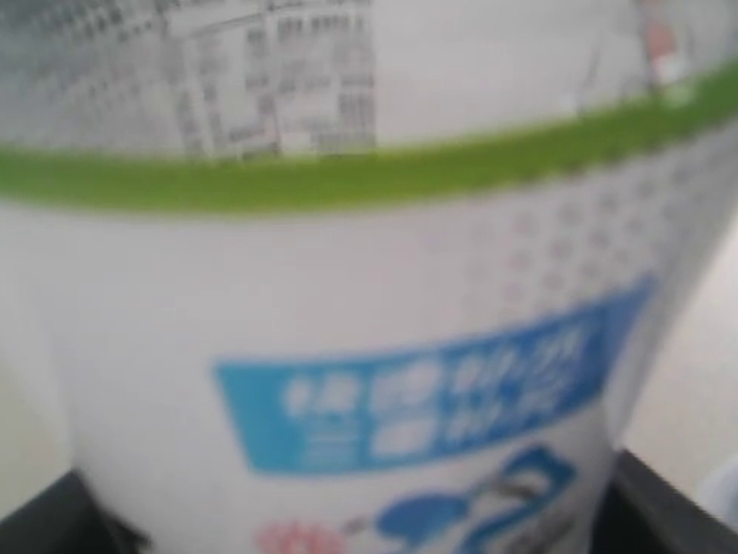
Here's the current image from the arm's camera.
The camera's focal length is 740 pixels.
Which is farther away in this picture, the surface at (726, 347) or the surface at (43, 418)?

Looks like the surface at (43, 418).

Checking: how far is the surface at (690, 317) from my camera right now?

Somewhere near 20.2 centimeters.

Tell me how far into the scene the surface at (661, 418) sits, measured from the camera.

That's 17.9 centimeters.

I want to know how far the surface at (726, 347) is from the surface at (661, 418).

Estimated: 2.9 centimeters.

